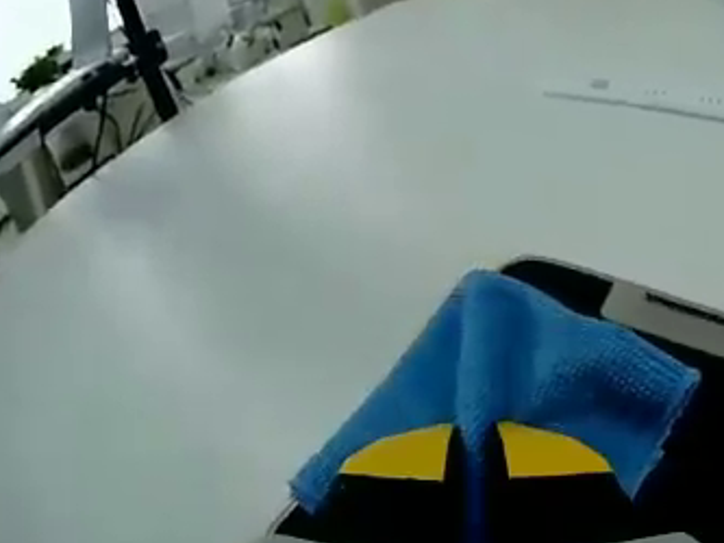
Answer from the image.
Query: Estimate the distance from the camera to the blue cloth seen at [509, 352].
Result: roughly 124 mm
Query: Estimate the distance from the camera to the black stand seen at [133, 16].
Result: roughly 595 mm
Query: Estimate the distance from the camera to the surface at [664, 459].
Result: roughly 103 mm
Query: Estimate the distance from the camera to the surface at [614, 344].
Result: roughly 104 mm
